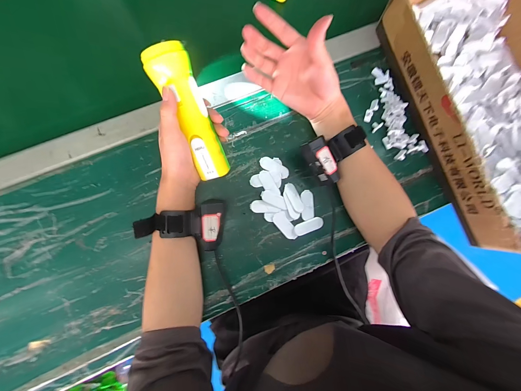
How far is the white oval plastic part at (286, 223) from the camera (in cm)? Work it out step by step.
Edges: (276, 213), (293, 239)
Actual size ≈ 5.0 cm
Apparent size = sqrt((293 - 276)^2 + (239 - 213)^2) = 31 px
Focal length ≈ 230 px
Distance = focal length * actual size / apparent size = 230 * 5.0 / 31 = 37.1 cm
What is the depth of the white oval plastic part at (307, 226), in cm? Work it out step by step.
Edges: (294, 231), (323, 220)
Actual size ≈ 4.9 cm
Apparent size = sqrt((323 - 294)^2 + (231 - 220)^2) = 31 px
Distance = focal length * actual size / apparent size = 230 * 4.9 / 31 = 36.4 cm
